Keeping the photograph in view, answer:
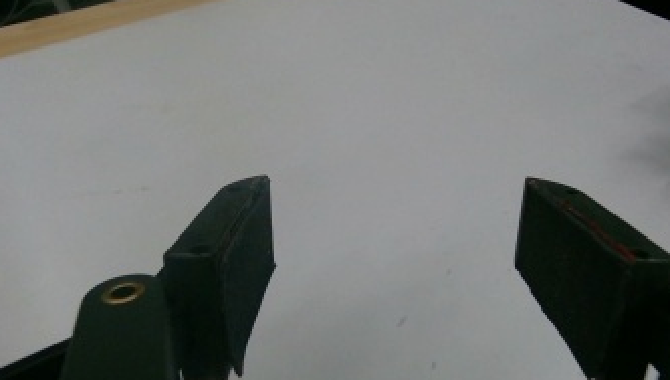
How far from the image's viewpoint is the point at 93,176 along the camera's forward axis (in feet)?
0.806

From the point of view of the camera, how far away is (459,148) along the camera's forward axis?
26.6 cm

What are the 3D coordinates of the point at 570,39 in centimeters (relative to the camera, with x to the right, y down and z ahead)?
(19.7, -12.6, 35.6)

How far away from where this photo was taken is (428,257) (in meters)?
0.214

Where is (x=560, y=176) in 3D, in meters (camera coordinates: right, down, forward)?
(0.132, -0.008, 0.251)

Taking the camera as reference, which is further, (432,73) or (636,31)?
(636,31)

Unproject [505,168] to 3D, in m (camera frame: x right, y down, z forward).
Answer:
(0.101, -0.013, 0.255)

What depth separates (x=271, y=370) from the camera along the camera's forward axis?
0.178 m

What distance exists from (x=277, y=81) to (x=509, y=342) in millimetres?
219

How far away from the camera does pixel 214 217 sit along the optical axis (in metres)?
0.079

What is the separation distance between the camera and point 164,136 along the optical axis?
269 millimetres

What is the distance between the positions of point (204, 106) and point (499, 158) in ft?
0.623

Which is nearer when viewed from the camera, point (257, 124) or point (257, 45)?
point (257, 124)

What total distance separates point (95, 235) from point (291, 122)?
126 millimetres

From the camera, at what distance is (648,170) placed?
255mm

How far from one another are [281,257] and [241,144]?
0.084m

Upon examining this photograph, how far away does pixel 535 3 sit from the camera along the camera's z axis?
399mm

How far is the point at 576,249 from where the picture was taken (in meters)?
0.075

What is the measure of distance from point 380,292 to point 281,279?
0.046m

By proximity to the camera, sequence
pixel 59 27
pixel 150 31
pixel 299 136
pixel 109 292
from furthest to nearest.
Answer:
1. pixel 59 27
2. pixel 150 31
3. pixel 299 136
4. pixel 109 292

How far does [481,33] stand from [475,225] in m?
0.205

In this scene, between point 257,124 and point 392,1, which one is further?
point 392,1

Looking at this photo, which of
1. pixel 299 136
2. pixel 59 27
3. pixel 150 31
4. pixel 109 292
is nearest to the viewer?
pixel 109 292
